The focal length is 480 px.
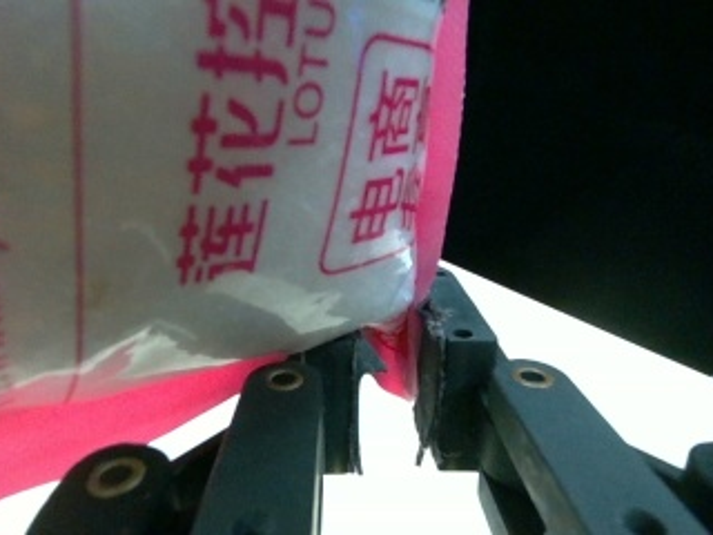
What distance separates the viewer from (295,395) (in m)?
0.067

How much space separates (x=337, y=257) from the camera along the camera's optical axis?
70mm

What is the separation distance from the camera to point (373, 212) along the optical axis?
0.226 ft

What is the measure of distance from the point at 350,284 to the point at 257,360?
0.86 inches

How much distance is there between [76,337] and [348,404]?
0.141 ft

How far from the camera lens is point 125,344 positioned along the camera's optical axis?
0.061 meters

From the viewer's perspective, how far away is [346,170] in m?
0.062

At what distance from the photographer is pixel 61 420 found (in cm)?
7.4

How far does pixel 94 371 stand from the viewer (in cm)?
6.1

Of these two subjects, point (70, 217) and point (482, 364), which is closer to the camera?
point (70, 217)

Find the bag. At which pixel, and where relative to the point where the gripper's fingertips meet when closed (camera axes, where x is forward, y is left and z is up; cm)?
(145, 190), offset (-6.4, 2.8, 1.4)

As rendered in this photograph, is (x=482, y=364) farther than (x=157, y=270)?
Yes

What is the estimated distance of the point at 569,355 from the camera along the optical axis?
259mm

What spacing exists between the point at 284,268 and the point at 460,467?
47 millimetres

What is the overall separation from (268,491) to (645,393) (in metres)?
0.246

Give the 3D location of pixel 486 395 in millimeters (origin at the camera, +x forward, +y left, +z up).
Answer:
(76, -20, -20)

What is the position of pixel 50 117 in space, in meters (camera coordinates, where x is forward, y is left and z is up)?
(0.041, 0.027, 0.013)

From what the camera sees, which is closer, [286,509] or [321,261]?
[286,509]
